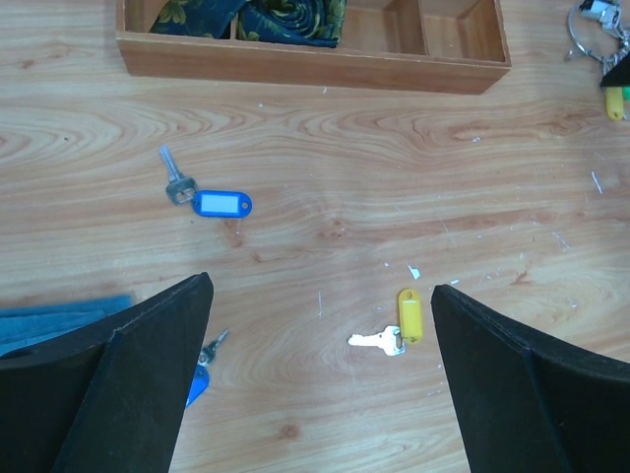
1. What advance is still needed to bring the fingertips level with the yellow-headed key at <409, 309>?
Depth-wise, along the approach, the yellow-headed key at <409, 309> lies in front of the fingers by 9.4 cm.
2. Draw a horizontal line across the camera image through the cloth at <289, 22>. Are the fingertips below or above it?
In the camera image, the fingertips are below the cloth at <289, 22>.
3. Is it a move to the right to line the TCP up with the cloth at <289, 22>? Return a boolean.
False
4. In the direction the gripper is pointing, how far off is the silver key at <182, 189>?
Projected onto the approach axis, the distance from the fingertips to the silver key at <182, 189> comes to 15.1 cm.
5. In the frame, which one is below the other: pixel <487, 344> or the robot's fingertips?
In the frame, pixel <487, 344> is below the robot's fingertips.
